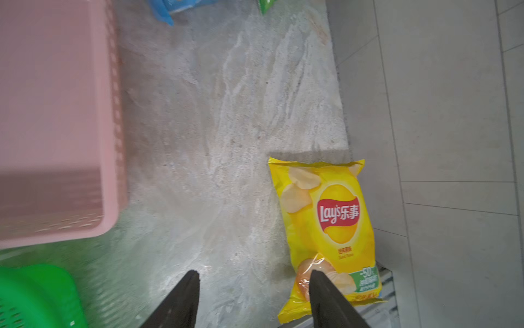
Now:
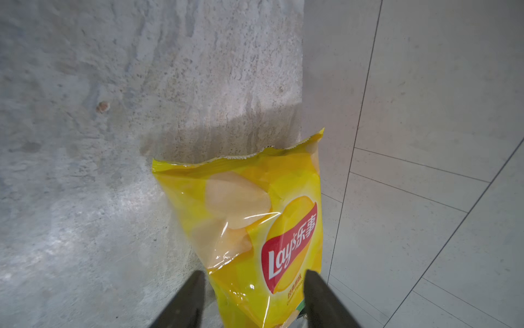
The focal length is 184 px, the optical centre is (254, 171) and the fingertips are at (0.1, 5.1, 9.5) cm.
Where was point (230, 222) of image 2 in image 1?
[299, 184]
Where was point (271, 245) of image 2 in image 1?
[321, 203]
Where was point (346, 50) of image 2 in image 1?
[376, 121]
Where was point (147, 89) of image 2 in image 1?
[272, 134]
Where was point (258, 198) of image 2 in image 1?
[313, 177]
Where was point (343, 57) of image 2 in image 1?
[375, 125]
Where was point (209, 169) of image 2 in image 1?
[292, 161]
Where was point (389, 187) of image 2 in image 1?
[440, 208]
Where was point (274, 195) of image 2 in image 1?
[322, 178]
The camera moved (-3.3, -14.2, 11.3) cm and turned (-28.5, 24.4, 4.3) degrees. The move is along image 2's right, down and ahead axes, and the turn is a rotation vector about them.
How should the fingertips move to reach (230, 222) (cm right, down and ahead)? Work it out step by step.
Match in image 1: (299, 184)
Lens distortion: small
Without the rotation = (299, 184) rotated by (28.5, -24.4, -4.3) degrees = (215, 86)
Shift in y = 86 - 222 = -136 px
Pixels from centre = 86 - 171 = -85 px
Depth = (focal length * move down - pixels from centre * move ahead) / shift = (184 * (-14.2) - (-85) * 11.3) / (-136) = (-2612.8 - (-960.5)) / (-136) = -1652.3 / (-136) = 12.1 cm
Right of the camera: about -1.6 cm
Down from the camera: about 3.1 cm
From the fingertips = (right, down, depth) - fingertips = (-1.6, 3.1, 12.1) - (0.1, 5.1, 9.5) = (-1.7, -2.0, 2.6) cm
Between the fingers? no
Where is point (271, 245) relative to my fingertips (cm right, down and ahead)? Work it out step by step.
Match in image 1: (321, 203)
Lens distortion: small
Without the rotation = (321, 203) rotated by (28.5, -24.4, -4.3) degrees = (238, 106)
Shift in y = 106 - 245 = -139 px
Pixels from centre = 106 - 171 = -65 px
Depth = (focal length * move down - pixels from centre * move ahead) / shift = (184 * (-14.2) - (-65) * 11.3) / (-139) = (-2612.8 - (-734.5)) / (-139) = -1878.3 / (-139) = 13.5 cm
Right of the camera: about 1.2 cm
Down from the camera: about 5.1 cm
From the fingertips = (right, down, depth) - fingertips = (1.2, 5.1, 13.5) - (0.1, 5.1, 9.5) = (1.1, 0.0, 4.0) cm
Between the fingers? no
